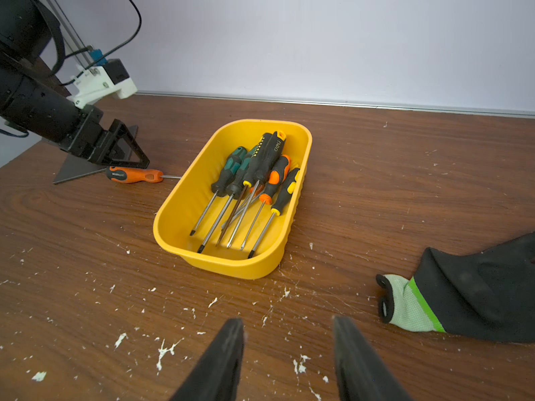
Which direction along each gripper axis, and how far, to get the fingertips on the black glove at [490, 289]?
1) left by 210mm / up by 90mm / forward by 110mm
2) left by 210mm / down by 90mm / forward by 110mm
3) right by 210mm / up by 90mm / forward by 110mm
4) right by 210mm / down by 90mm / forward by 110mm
4)
